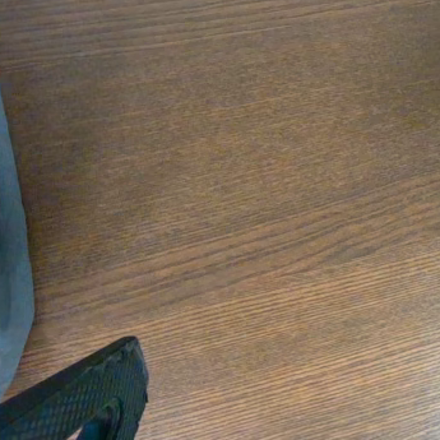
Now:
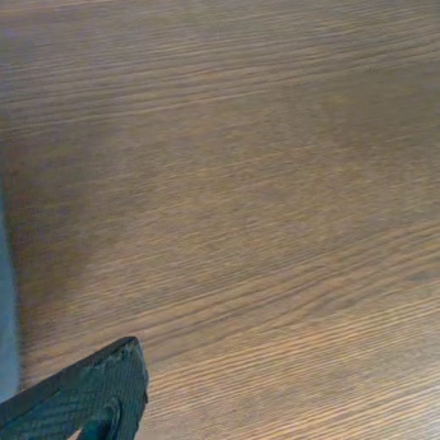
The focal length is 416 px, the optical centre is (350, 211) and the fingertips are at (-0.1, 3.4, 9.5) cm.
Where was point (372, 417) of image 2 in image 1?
[386, 366]
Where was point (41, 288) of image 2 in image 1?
[52, 226]
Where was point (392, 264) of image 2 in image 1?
[413, 213]
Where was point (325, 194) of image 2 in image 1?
[345, 138]
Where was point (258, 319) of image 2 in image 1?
[273, 264]
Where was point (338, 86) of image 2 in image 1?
[360, 23]
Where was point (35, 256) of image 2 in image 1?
[45, 194]
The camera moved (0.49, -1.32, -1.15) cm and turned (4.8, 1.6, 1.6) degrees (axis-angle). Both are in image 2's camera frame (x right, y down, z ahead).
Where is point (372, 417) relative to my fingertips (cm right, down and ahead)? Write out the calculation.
In image 1: (386, 366)
Lens distortion: small, but the parallax is too slight for a reliable depth
Depth ≈ 25.1 cm
Right of the camera ≈ 1.3 cm
Down from the camera ≈ 12.6 cm
From the fingertips = (right, down, depth) - fingertips = (1.3, 12.6, 25.1) - (-0.1, 3.4, 9.5) = (1.4, 9.2, 15.6) cm
Between the fingers? no
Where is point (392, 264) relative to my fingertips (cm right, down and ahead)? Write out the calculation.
In image 1: (413, 213)
Lens distortion: small
With the camera's turn undone = (413, 213) rotated by (-4.8, -1.6, -1.6) degrees = (402, 246)
Disparity in y = 246 - 264 = -18 px
Pixels from centre = 246 - 211 = 35 px
Depth = (focal length × move down - pixels from centre × move ahead) / disparity = (416 × (-1.32) - 35 × (-1.15)) / (-18) = (-549.12 - (-40.25)) / (-18) = -508.87 / (-18) = 28.3 cm
Right of the camera = (x - centre x) × depth / focal length = (392 - 350) × 28.3 / 416 = 2.9 cm
Down from the camera = (y - centre y) × depth / focal length = (264 - 211) × 28.3 / 416 = 3.6 cm
From the fingertips = (right, down, depth) - fingertips = (2.9, 3.6, 28.3) - (-0.1, 3.4, 9.5) = (3.0, 0.2, 18.8) cm
Between the fingers? no
